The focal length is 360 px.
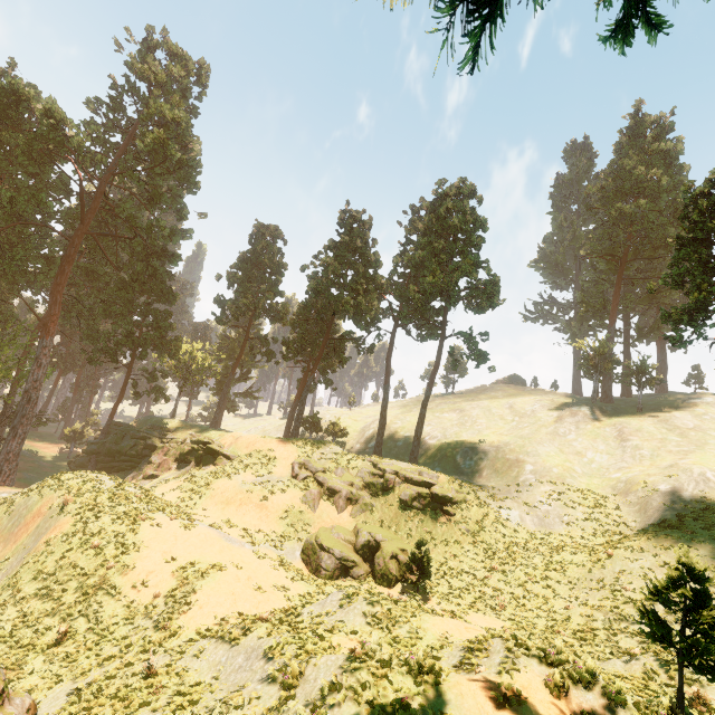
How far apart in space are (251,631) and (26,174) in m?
52.0

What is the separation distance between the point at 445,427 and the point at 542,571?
27254mm

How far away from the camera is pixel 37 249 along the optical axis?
33.7 metres

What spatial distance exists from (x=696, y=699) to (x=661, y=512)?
1893 cm

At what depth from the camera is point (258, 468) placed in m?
32.9

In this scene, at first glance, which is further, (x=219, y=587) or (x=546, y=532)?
(x=546, y=532)

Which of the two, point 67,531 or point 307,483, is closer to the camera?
point 67,531

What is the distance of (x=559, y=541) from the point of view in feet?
88.2

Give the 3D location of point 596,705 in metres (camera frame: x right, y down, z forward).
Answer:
(5.60, 8.17, 8.39)

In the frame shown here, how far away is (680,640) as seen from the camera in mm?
8586

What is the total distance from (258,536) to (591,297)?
66.8 m

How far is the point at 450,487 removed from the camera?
30.6 meters

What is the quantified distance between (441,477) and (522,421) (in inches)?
949

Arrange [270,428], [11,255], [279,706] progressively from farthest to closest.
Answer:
[270,428]
[11,255]
[279,706]

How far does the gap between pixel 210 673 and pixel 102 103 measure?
56555 millimetres

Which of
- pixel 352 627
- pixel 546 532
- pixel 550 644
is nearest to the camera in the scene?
pixel 550 644

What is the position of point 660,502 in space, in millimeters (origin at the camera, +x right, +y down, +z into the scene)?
(22735, 10844, 26797)

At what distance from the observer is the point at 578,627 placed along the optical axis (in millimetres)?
18359

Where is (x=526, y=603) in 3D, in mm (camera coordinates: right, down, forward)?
(10157, 14783, 21453)

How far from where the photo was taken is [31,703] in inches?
328

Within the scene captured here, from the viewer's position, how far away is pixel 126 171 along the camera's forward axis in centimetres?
3875

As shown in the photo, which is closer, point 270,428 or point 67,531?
point 67,531

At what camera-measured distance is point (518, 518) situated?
98.1 ft
